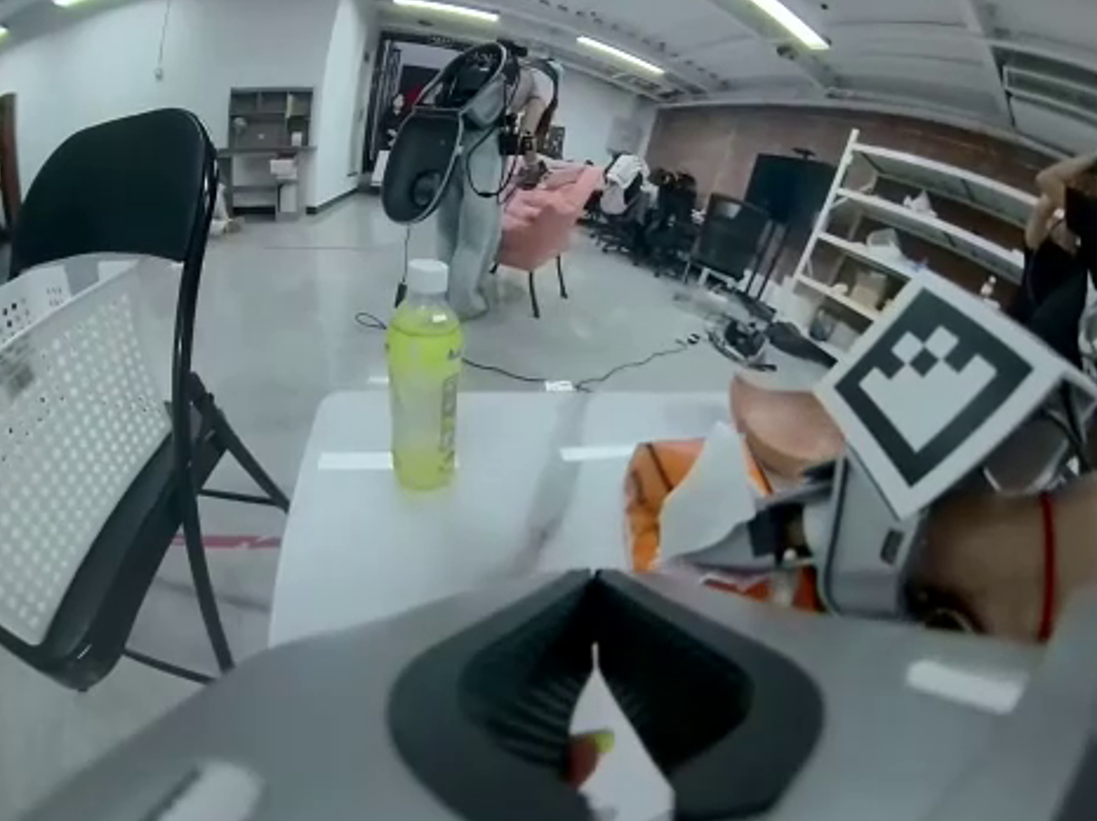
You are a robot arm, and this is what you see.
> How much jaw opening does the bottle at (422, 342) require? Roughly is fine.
0.06 m
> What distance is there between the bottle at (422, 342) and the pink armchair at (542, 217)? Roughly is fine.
1.69 m
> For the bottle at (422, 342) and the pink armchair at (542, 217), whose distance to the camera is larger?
the pink armchair
